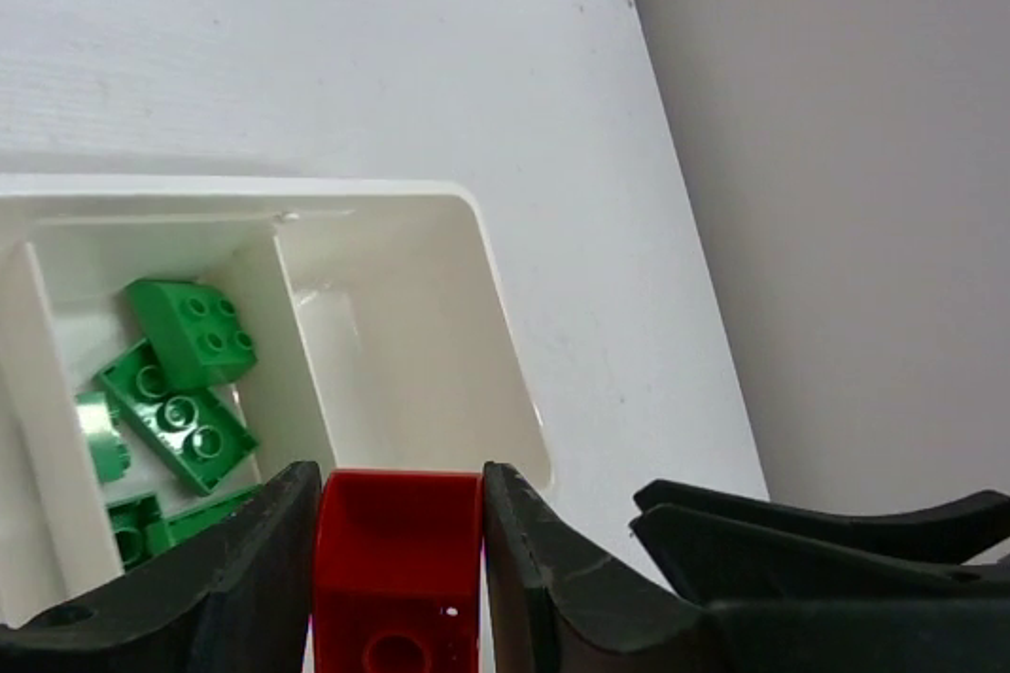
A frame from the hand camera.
width of the green lego near (203, 348) in scene:
3cm
